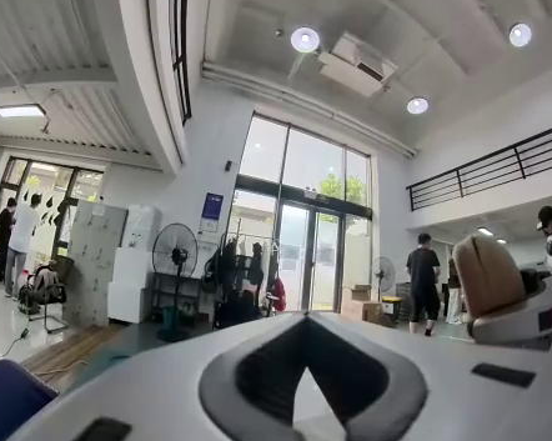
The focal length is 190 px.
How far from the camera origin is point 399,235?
4.234m

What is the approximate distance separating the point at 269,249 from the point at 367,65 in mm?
3781

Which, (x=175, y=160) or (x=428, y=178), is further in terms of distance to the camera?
(x=428, y=178)

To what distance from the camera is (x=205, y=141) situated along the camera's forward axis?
10.927 feet

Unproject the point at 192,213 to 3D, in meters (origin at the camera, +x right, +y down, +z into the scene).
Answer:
(-1.382, -0.126, 3.048)

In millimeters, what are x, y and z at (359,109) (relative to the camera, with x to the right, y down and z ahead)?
(2201, -3102, 4396)

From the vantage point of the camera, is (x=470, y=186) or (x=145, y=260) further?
(x=470, y=186)

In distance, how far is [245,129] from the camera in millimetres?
3628

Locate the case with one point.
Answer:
(488, 277)

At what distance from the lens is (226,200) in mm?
3256

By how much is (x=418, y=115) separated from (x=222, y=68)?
17.804 ft

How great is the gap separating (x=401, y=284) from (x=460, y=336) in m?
1.731

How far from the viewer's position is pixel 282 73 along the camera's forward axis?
3871mm

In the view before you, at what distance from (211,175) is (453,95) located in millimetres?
6367

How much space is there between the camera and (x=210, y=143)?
3356mm

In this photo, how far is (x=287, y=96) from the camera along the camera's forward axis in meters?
3.662

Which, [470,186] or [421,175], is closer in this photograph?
[470,186]

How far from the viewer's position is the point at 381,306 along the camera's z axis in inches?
121.48
